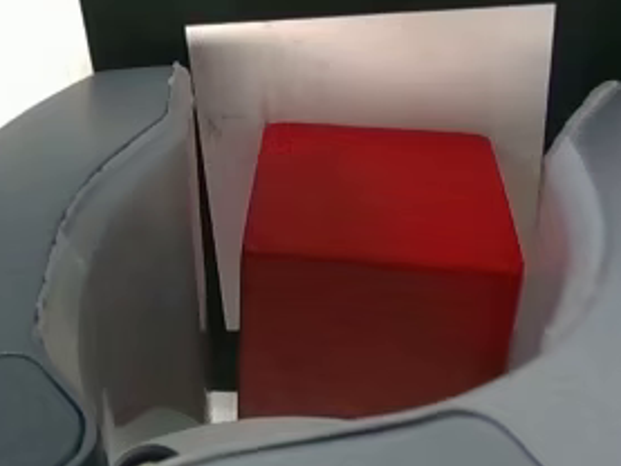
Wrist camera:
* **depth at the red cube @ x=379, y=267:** 13 centimetres
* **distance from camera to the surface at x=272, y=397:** 14 centimetres
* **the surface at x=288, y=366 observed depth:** 14 centimetres
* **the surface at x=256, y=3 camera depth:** 15 centimetres
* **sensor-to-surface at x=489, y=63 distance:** 15 centimetres
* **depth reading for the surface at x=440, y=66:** 15 centimetres
